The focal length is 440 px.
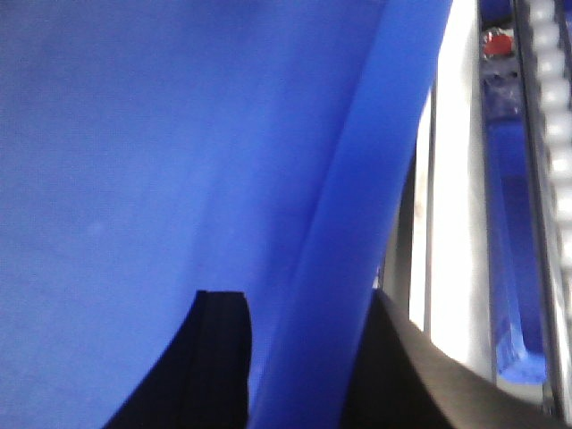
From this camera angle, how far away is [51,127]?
0.955ft

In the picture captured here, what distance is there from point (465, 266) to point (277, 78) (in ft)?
0.569

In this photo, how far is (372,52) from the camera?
10.9 centimetres

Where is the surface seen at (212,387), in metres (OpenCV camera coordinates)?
(-0.012, 0.032, 0.075)

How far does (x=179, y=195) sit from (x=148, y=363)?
9.5 centimetres

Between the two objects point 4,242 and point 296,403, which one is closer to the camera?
point 296,403

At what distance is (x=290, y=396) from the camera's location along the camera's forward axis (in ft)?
0.251

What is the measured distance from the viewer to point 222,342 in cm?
8.8

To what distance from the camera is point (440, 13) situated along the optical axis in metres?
0.108

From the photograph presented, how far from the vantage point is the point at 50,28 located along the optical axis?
0.315 meters

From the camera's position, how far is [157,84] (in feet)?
0.954

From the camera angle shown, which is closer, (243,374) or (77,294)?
(243,374)

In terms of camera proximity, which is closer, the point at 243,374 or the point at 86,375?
the point at 243,374

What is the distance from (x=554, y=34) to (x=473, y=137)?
4.88 inches

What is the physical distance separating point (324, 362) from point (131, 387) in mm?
195

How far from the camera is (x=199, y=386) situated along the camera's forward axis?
7.4cm

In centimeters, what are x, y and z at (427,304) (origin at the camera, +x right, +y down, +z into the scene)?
(9.1, 6.7, 28.3)

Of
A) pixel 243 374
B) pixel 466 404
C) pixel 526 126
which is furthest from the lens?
pixel 526 126

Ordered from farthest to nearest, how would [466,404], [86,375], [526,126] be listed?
[526,126], [86,375], [466,404]

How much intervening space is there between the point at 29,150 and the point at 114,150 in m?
0.058

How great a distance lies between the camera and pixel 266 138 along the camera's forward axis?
266 millimetres

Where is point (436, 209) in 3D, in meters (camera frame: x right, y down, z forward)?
(0.106, 0.007, 0.311)

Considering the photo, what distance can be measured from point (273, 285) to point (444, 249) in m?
0.130
